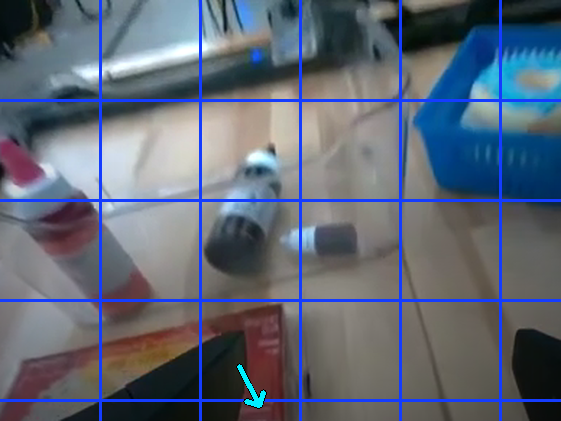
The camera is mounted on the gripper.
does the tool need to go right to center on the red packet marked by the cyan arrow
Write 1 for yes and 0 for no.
0
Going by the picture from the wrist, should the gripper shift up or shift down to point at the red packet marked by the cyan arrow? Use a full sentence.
To point right at the red packet marked by the cyan arrow, the image-frame shift for the gripper is down.
